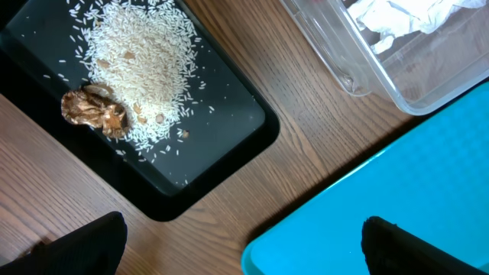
For the fingers to line up with the black tray at (233, 133), the hand should shift 0.015 meters left.
The camera is separated from the black tray at (233, 133) by 0.296 meters.
